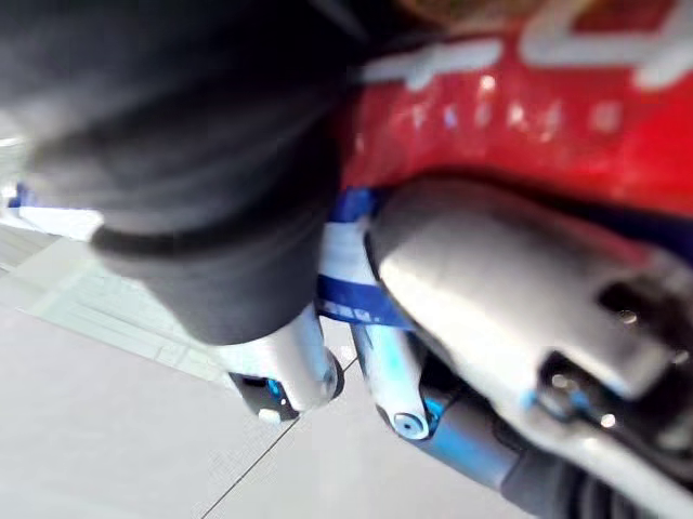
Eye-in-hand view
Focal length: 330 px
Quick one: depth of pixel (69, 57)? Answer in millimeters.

44 mm.

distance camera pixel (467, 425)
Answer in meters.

0.108 m.

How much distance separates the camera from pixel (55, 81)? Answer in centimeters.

4.6 cm.

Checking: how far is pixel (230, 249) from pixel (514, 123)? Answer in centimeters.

5.5 cm.

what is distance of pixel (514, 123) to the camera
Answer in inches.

2.0 in.

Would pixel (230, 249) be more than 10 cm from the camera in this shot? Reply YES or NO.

NO.

